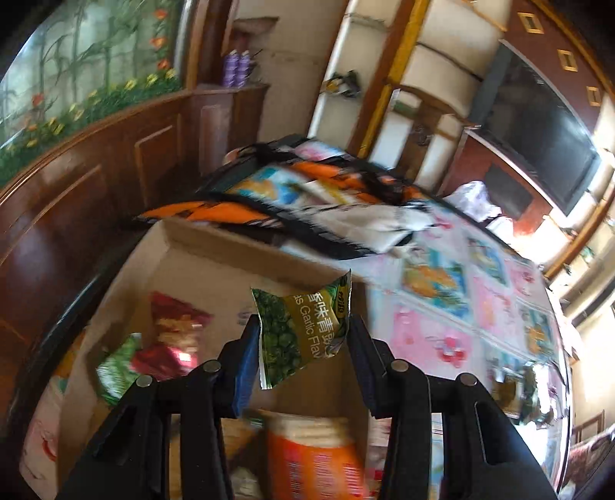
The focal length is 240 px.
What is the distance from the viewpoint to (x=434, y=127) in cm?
78.7

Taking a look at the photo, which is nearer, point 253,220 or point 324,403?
point 324,403

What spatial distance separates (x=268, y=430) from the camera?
119 mm

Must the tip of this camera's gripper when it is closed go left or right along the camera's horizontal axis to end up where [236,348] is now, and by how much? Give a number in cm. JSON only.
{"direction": "left", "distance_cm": 2.8}

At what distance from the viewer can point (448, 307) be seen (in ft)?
0.89

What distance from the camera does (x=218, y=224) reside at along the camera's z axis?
248 mm

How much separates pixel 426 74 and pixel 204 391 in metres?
1.55

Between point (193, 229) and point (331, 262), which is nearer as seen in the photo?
point (193, 229)

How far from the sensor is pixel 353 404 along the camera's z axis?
154 mm

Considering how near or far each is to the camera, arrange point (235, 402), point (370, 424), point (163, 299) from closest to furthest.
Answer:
point (235, 402), point (370, 424), point (163, 299)

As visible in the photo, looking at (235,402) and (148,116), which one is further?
(148,116)

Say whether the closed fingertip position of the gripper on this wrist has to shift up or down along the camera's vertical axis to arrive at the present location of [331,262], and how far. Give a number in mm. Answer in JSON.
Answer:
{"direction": "up", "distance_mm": 30}

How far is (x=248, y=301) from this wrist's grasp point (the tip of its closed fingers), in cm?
8.7

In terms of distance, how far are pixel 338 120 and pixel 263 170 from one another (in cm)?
115.1

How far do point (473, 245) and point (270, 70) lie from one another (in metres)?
1.53

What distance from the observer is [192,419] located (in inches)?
1.97

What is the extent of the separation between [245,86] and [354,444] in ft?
4.88

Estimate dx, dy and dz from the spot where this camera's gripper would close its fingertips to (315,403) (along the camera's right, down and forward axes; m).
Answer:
(0.007, 0.077, 0.029)

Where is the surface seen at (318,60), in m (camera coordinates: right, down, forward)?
(0.075, -1.199, 1.053)

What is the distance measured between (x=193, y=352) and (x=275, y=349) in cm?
7.6

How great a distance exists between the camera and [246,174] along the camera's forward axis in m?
0.35

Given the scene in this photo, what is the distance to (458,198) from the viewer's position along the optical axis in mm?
1113

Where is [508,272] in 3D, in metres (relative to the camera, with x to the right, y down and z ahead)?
(0.457, 0.031, 0.387)

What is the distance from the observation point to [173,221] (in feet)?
0.62

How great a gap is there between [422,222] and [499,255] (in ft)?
0.97

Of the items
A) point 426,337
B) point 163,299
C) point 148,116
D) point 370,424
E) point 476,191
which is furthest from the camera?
point 476,191

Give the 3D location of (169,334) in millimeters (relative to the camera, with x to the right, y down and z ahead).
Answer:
(-93, 51, 136)
